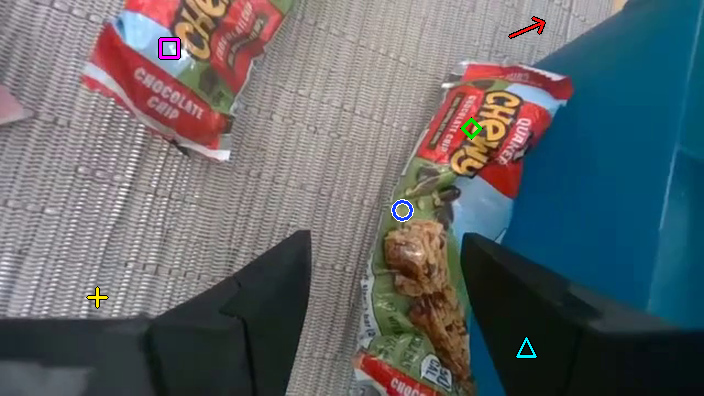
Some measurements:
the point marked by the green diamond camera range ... 4.6 inches
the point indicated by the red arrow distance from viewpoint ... 6.1 inches
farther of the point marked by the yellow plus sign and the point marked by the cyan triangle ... The point marked by the yellow plus sign
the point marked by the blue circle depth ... 4.7 inches
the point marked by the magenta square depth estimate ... 3.3 inches
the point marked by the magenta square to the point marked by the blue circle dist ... 3.2 inches
